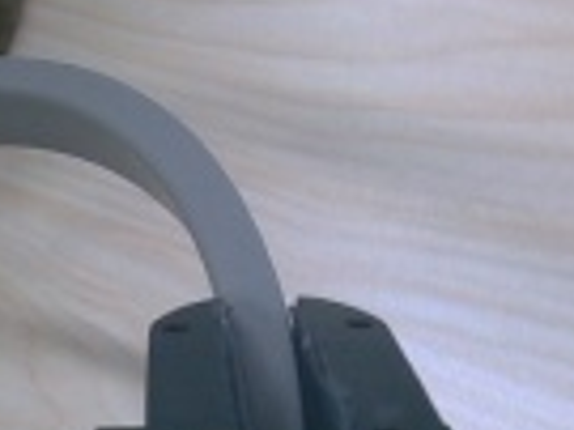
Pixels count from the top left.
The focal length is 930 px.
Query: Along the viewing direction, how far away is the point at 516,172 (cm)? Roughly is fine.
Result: ~23 centimetres
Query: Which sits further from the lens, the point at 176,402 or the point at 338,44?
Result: The point at 338,44
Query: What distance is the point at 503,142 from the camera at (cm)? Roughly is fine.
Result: ~23 centimetres
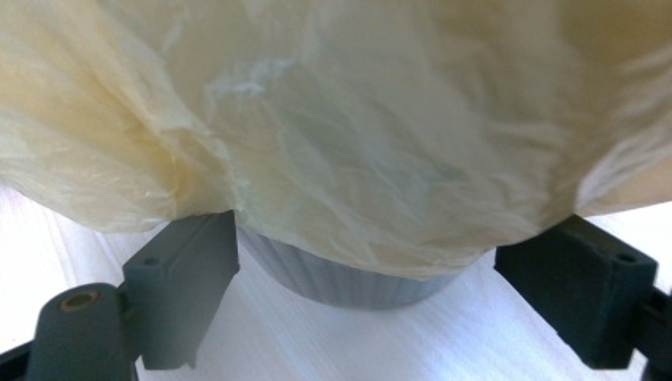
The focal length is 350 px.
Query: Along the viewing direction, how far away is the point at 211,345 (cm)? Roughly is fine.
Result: ~19 centimetres
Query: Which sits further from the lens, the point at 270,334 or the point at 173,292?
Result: The point at 270,334
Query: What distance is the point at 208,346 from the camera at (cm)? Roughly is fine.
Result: ~19 centimetres
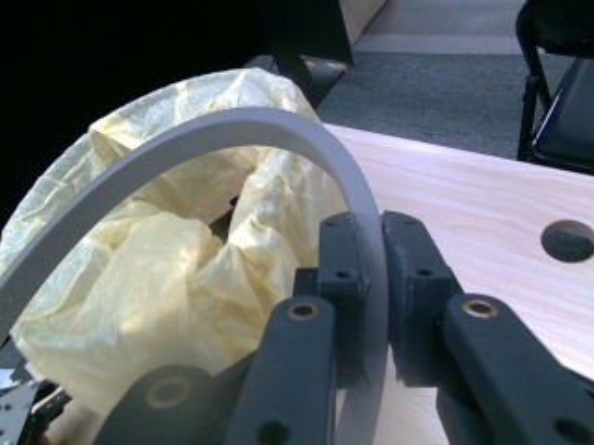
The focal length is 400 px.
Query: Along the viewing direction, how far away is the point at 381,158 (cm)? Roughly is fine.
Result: ~54 centimetres
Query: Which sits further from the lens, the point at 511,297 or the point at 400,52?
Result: The point at 400,52
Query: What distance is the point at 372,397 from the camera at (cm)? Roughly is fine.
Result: ~9 centimetres
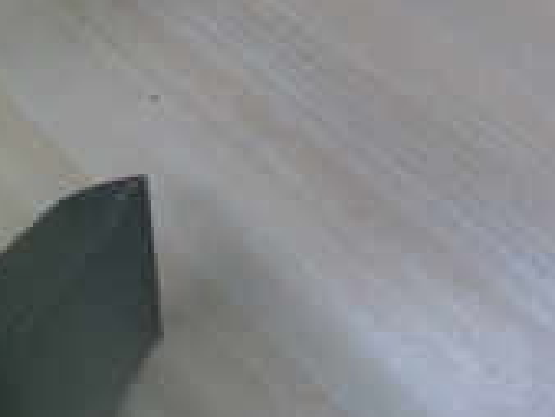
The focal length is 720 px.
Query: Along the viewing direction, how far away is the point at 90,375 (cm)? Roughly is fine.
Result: ~8 centimetres
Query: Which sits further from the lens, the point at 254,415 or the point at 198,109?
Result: The point at 198,109
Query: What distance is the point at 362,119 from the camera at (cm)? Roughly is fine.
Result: ~12 centimetres
